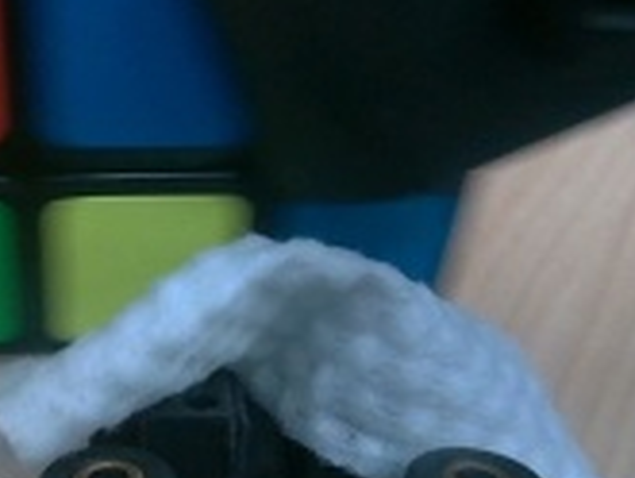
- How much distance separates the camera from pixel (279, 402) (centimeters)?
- Around 9.8 centimeters.
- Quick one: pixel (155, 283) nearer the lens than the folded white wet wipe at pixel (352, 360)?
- Yes
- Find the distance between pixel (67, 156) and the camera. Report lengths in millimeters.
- Close to 52 millimeters.
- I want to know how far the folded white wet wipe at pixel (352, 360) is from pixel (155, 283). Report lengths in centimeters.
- It's about 3.9 centimeters.
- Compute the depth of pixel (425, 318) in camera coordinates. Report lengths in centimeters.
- It's 9.5 centimeters away.
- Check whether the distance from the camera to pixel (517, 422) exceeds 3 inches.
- Yes
